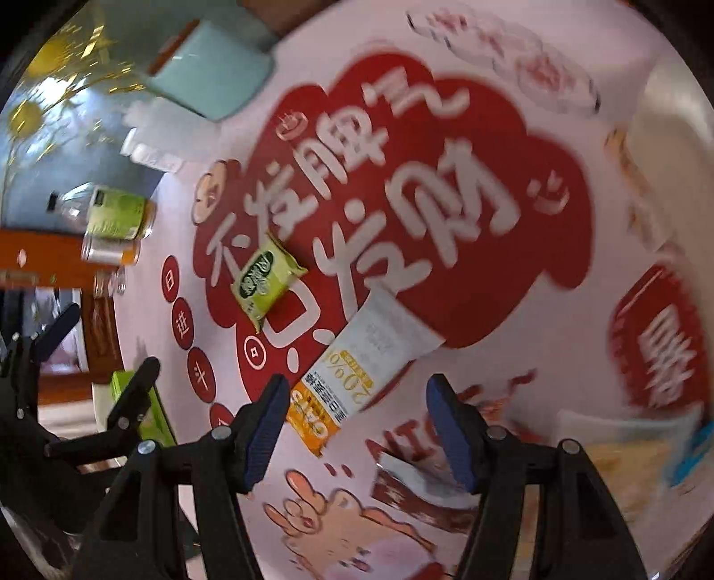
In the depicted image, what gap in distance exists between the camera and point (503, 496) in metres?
0.049

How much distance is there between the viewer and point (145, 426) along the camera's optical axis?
260 millimetres

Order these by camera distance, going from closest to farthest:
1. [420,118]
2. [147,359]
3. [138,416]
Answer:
[138,416]
[147,359]
[420,118]

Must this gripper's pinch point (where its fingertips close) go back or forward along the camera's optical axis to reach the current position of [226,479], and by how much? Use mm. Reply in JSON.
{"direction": "back", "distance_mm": 71}

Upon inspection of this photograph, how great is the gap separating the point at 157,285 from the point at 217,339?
6.47 inches

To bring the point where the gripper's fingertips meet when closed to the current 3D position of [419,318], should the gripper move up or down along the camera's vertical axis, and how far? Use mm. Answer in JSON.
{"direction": "up", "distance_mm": 30}

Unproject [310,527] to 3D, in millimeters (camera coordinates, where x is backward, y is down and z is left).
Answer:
(-195, 211, 45)

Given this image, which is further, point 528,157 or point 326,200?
point 326,200

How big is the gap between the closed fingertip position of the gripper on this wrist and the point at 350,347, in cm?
3.4

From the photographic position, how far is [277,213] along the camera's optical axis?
0.681 feet

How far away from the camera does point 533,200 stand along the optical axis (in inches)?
5.14

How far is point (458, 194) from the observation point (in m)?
0.151

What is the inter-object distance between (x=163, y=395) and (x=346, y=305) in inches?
12.44

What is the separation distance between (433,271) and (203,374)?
246 mm

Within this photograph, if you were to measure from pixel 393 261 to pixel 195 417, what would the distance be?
0.282 metres

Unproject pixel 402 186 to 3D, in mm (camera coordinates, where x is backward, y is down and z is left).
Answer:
(-165, -79, -29)

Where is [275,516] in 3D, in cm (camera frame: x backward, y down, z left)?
(-21.3, 21.8, 8.6)

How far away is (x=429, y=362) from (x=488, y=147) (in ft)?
0.474

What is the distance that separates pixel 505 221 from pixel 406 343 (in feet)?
0.308

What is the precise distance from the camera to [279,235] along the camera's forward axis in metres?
0.206

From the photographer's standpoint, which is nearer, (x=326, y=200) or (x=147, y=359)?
(x=147, y=359)

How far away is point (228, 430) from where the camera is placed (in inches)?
3.02

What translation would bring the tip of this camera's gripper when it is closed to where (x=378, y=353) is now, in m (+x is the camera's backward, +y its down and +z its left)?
(-0.023, -0.010, -0.011)

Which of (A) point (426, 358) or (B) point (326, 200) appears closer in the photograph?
(A) point (426, 358)

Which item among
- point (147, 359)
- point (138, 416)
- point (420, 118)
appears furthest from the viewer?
point (420, 118)

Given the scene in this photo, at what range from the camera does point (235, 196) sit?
0.762ft

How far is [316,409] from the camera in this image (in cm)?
16.8
